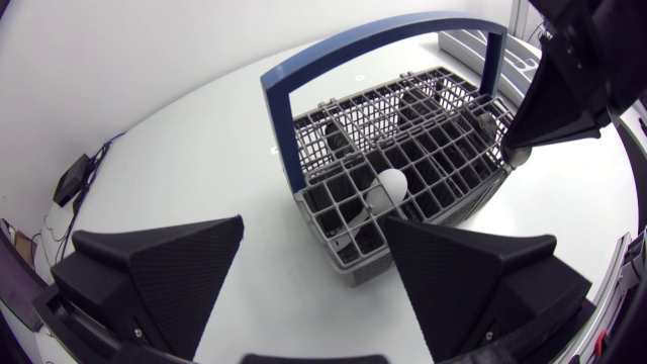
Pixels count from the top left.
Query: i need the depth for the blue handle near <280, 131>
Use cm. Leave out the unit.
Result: 11.9
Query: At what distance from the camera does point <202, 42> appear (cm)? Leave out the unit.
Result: 50.6
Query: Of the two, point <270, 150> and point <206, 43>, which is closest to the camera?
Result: point <270, 150>
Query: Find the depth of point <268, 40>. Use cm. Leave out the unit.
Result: 57.7
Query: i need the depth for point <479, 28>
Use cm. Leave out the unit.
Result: 11.1
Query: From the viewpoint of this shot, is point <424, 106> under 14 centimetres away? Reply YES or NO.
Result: NO
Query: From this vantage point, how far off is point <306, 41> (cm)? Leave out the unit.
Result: 61.7
